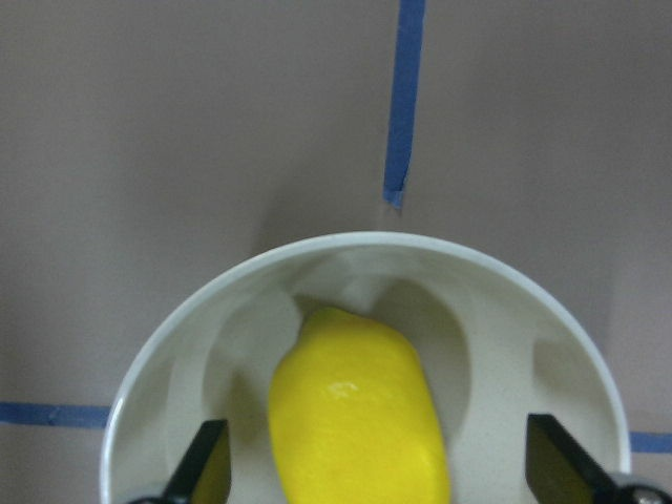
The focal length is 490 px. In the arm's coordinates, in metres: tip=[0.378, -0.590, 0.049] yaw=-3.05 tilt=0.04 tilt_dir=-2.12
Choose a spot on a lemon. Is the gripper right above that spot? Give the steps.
Lemon: pixel (355, 431)
Going straight down, the gripper lands at: (374, 429)
Offset right in the image: about -0.007 m
Offset up in the image: about 0.003 m
Image right, in the arm's axes = (cos(yaw), sin(yaw)) = (cos(-3.05), sin(-3.05)) = (-0.996, -0.091)
Image up, in the arm's axes = (-sin(yaw), cos(yaw)) = (0.091, -0.996)
Move = offset right * image right + offset up * image up = -0.007 * (-0.996, -0.091) + 0.003 * (0.091, -0.996) = (0.007, -0.002) m
Target = tip + move = (0.378, -0.590) + (0.007, -0.002) = (0.385, -0.592) m
Length of the move = sqrt(0.007^2 + (-0.002)^2) = 0.007 m
Lined up (within 0.02 m)? 0.007 < 0.02, so yes
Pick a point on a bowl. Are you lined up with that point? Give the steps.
Bowl: pixel (223, 349)
Going straight down, the gripper lands at: (374, 429)
Offset right in the image: about -0.056 m
Offset up in the image: about 0.019 m
Image right, in the arm's axes = (cos(yaw), sin(yaw)) = (cos(-3.05), sin(-3.05)) = (-0.996, -0.091)
Image up, in the arm's axes = (-sin(yaw), cos(yaw)) = (0.091, -0.996)
Move = offset right * image right + offset up * image up = -0.056 * (-0.996, -0.091) + 0.019 * (0.091, -0.996) = (0.058, -0.014) m
Target = tip + move = (0.378, -0.590) + (0.058, -0.014) = (0.436, -0.604) m
Length of the move = sqrt(0.058^2 + (-0.014)^2) = 0.060 m
Lined up (within 0.02 m)? 0.060 >= 0.02, so no
